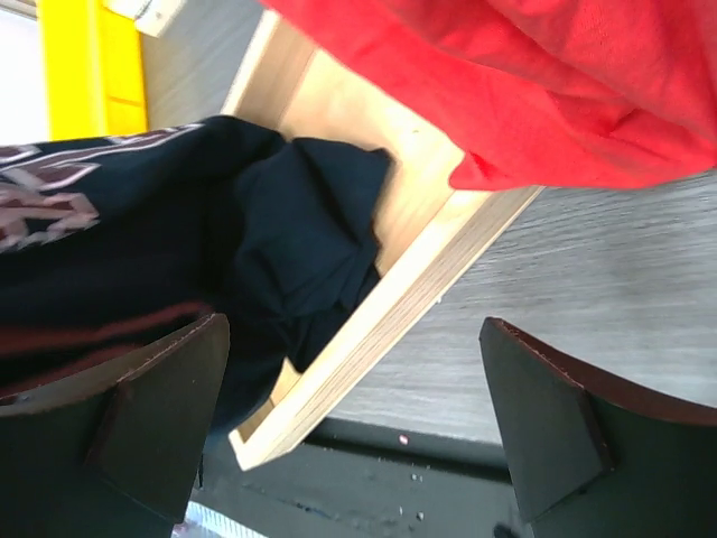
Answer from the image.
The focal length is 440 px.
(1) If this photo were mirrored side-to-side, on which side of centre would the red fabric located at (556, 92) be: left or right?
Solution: left
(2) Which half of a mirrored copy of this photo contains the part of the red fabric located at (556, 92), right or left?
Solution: left
